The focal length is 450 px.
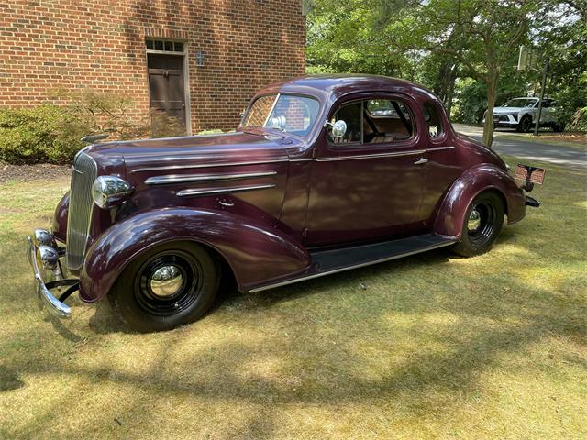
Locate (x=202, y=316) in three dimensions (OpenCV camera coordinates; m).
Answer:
(-0.70, 0.74, 3.46)

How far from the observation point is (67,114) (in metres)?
8.85

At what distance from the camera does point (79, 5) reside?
8.98m

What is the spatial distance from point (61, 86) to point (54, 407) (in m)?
8.27

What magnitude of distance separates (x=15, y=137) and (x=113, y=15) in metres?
3.19

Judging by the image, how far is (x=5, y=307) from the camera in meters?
3.55

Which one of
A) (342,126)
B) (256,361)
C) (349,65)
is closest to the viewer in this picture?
(256,361)

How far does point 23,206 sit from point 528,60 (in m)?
14.9

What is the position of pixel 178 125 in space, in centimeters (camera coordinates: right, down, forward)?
(-263, -217, 1037)

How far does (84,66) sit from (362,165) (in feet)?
25.0

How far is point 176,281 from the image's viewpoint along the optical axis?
329 cm

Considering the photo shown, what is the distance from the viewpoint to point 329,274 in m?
3.96

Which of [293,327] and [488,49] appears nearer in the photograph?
[293,327]

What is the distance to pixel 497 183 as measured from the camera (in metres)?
4.79

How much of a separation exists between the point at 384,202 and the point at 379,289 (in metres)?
0.84

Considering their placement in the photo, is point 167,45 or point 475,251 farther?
point 167,45

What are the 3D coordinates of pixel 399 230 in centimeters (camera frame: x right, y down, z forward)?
(105, 10, 451)

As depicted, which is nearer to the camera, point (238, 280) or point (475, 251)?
point (238, 280)

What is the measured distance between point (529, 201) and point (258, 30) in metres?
8.04

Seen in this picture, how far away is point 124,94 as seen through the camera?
976cm

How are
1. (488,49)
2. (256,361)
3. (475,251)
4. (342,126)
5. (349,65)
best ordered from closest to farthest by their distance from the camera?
(256,361)
(342,126)
(475,251)
(488,49)
(349,65)

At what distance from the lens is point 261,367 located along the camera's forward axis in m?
2.89

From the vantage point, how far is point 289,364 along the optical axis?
2926 mm
